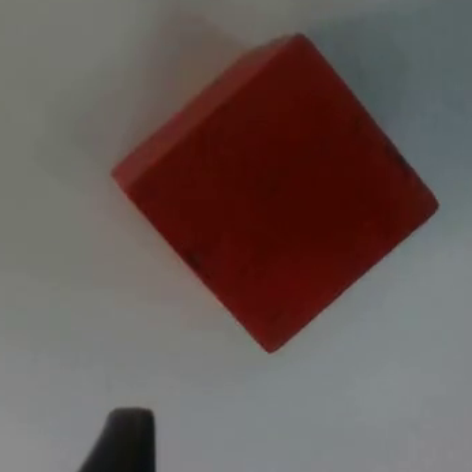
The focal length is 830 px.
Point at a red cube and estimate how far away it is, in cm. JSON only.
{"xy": [274, 208], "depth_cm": 18.1}
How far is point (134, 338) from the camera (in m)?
0.232
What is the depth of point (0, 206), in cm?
22.4
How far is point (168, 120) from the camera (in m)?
0.226
